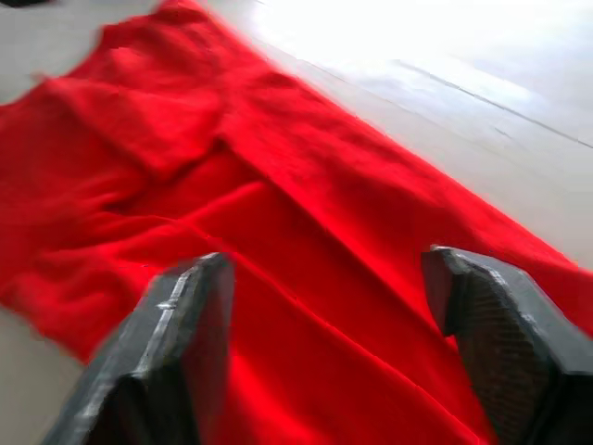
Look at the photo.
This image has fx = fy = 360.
In this image, the depth of the surface at 388,139 is roughly twenty centimetres.
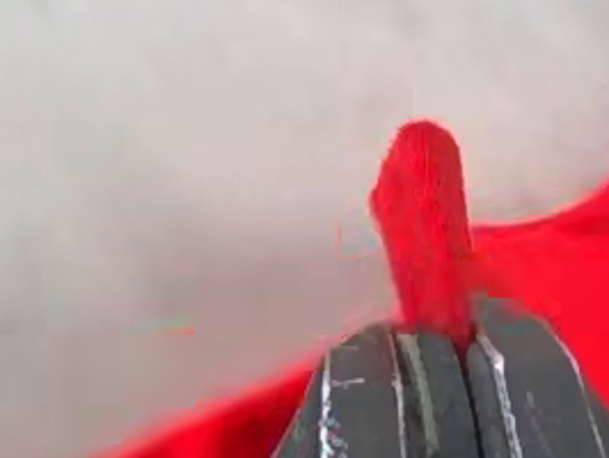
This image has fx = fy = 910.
In this image, the depth of the surface at 397,8 is roughly twenty-two centimetres.
